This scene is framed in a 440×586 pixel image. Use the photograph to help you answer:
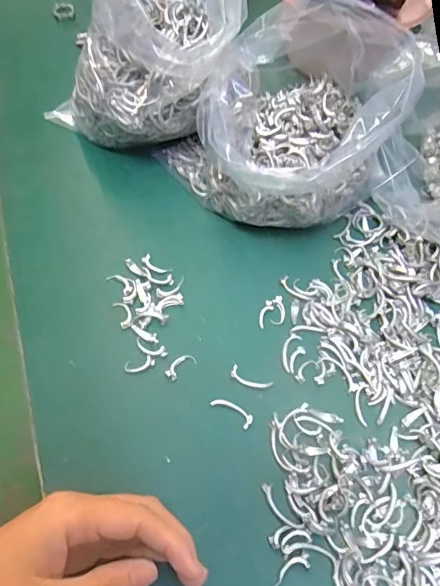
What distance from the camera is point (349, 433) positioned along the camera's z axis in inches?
12.71

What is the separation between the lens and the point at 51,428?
0.31m

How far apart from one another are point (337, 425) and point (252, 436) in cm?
5.7

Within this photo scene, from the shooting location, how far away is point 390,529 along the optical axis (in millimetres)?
299

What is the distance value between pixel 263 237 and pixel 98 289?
13.8 cm

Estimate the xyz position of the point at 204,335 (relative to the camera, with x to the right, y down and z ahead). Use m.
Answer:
(-0.011, 0.030, 0.350)

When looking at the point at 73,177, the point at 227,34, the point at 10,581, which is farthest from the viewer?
the point at 73,177

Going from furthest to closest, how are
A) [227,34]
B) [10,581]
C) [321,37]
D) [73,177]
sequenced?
[73,177]
[321,37]
[227,34]
[10,581]

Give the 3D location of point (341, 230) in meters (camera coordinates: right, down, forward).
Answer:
(0.100, -0.052, 0.402)

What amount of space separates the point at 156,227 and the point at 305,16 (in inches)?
7.39

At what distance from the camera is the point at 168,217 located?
39.5cm

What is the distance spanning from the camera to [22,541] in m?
0.22

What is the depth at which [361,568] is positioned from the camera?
0.938 ft

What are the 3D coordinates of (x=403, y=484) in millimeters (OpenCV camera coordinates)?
(116, 121, 312)

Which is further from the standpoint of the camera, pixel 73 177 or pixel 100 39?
pixel 73 177

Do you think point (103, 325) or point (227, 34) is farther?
point (103, 325)

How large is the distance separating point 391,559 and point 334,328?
5.77 inches

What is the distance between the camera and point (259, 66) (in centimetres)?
36.6

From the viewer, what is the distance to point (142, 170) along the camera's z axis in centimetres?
41.6

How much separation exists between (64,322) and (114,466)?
10.6 centimetres

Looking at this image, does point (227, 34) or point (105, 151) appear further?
point (105, 151)

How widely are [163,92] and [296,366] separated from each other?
224 mm

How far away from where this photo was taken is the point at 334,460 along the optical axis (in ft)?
1.03
